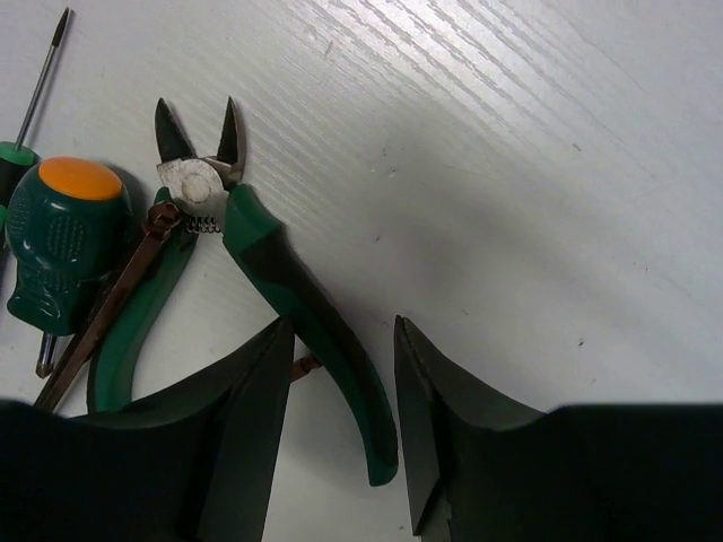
What's the depth to pixel (174, 87)?
A. 20.7 cm
B. 9.6 cm
C. 30.4 cm
D. 14.1 cm
D
Tell me the distance between the camera and pixel (690, 125).
A. 12.9 cm
B. 6.6 cm
C. 25.5 cm
A
How much distance separates the camera from pixel (463, 17)?
A. 23.5 cm
B. 12.6 cm
B
What's the depth to pixel (573, 308)?
A. 23.9 cm
B. 37.3 cm
C. 15.3 cm
D. 58.3 cm
C
How far off is pixel (645, 518) from whoever took this picture?
A. 2.9 cm
B. 4.4 cm
C. 6.5 cm
A
How distant is pixel (463, 17) from pixel (552, 143)?
A. 2.9 cm
B. 4.6 cm
C. 1.8 cm
D. 7.3 cm
B
Pixel (174, 87) and pixel (573, 308): distance?
A. 29.2 cm
B. 15.2 cm
C. 7.9 cm
B
